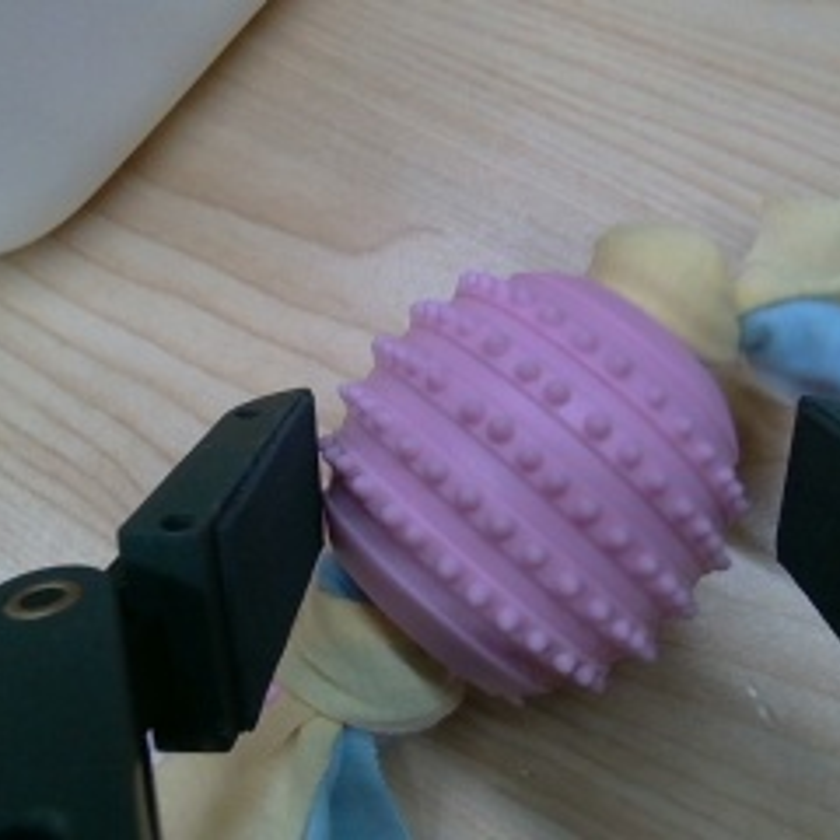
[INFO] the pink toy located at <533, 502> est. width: 0.047 m
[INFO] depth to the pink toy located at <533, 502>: 0.080 m
